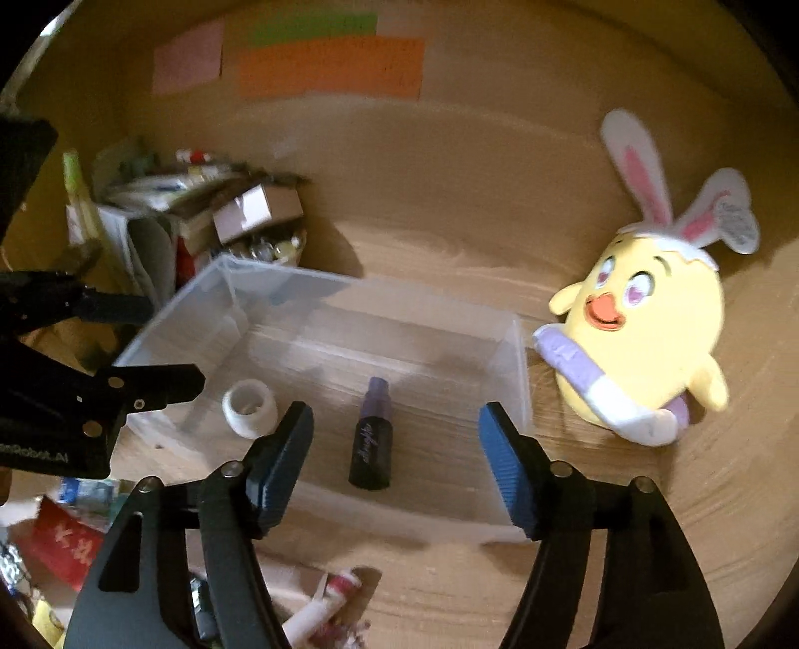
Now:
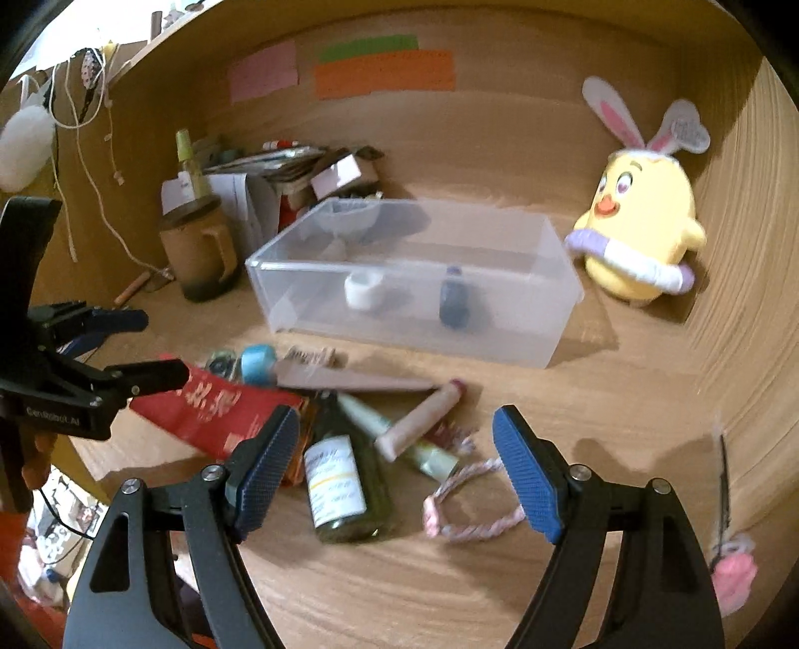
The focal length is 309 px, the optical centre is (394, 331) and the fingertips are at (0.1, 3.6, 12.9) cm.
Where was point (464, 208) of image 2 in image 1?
[402, 286]
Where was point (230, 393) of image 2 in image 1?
[88, 543]
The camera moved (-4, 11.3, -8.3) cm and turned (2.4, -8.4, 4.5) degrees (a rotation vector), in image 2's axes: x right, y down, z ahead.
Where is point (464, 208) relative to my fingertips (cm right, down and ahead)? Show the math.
In image 1: (402, 286)
Lens distortion: too large to triangulate
Estimated depth ≈ 31.1 cm
Right of the camera ≈ 7.6 cm
Down from the camera ≈ -13.3 cm
Offset = (right, down, depth) − fingertips = (7.6, -13.3, 31.1) − (0.1, 3.6, 12.9) = (7.5, -16.9, 18.2) cm
Would the fingertips close on that exact spot? no
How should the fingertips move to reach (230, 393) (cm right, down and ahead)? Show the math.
In image 1: (88, 543)
Lens distortion: too large to triangulate
Estimated depth ≈ 18.6 cm
Right of the camera ≈ -11.1 cm
Down from the camera ≈ 4.2 cm
Offset = (right, down, depth) − fingertips = (-11.1, 4.2, 18.6) − (0.1, 3.6, 12.9) = (-11.2, 0.6, 5.7) cm
Would the fingertips close on that exact spot? no
